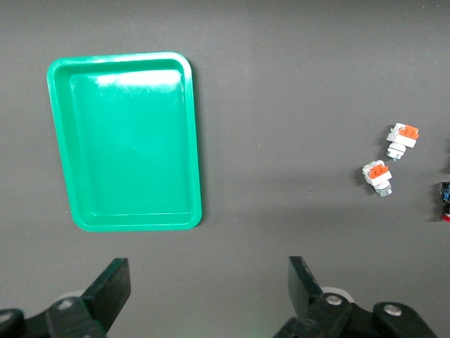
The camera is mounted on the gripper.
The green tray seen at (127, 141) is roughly 26 cm across.
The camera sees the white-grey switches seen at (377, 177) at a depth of 50 cm.
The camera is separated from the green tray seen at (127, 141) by 53 cm.
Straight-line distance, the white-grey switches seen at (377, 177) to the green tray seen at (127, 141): 48 cm.
